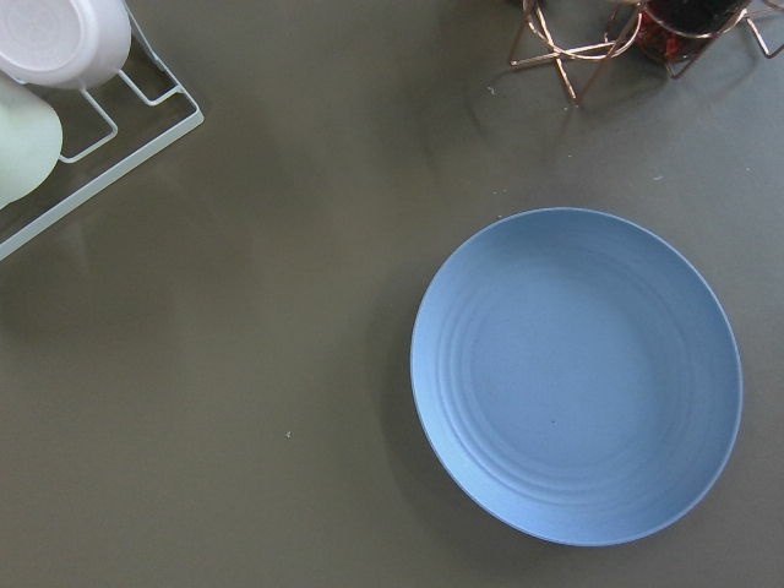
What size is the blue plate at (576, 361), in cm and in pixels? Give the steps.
Actual span ≈ 22.5 cm
Edges: (576, 210), (576, 544)
Apparent span = 544 − 210 = 334 px
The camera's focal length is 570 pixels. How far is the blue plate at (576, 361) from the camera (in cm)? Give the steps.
Distance from the camera = focal length × actual span ÷ apparent span = 570 × 22.5 ÷ 334 = 38.4 cm
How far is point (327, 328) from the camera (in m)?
0.403
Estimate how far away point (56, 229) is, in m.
0.408
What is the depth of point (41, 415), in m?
0.378
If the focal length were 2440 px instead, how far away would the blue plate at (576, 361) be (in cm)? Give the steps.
Distance from the camera = focal length × actual span ÷ apparent span = 2440 × 22.5 ÷ 334 = 164.4 cm
